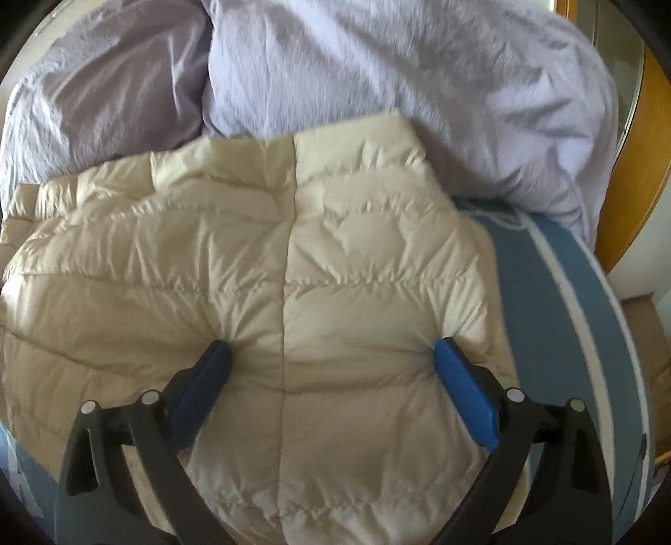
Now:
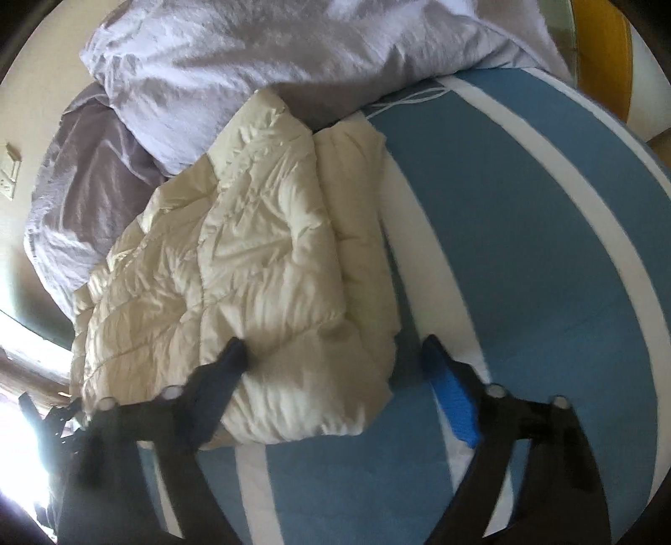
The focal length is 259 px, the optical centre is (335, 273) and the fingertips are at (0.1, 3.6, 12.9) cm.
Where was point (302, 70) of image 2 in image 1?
[449, 134]
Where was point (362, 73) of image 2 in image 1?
[486, 174]
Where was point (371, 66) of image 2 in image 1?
[495, 172]
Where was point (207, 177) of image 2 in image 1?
[283, 169]
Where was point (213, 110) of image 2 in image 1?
[339, 97]
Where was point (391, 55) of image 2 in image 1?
[512, 174]
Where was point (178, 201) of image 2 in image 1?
[230, 175]
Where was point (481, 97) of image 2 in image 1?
[548, 251]
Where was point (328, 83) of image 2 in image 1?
[459, 161]
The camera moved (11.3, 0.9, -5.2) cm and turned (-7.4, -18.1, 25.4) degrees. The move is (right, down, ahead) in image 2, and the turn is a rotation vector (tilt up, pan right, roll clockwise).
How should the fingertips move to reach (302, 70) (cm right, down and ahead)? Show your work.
In image 1: (449, 134)
Lens distortion: too large to triangulate
Depth: about 18.8 cm
Right of the camera: about -3.1 cm
Down from the camera: about -19.2 cm
From the fingertips = (right, down, depth) - fingertips = (-3.1, -19.2, 18.8) - (0.1, 3.6, 12.9) = (-3.2, -22.8, 5.9) cm
Between the fingers? no
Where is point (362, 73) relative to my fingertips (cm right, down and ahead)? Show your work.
In image 1: (486, 174)
Lens distortion: too large to triangulate
Depth: about 19.6 cm
Right of the camera: about 2.7 cm
Down from the camera: about -19.5 cm
From the fingertips = (right, down, depth) - fingertips = (2.7, -19.5, 19.6) - (0.1, 3.6, 12.9) = (2.6, -23.1, 6.7) cm
Between the fingers? no
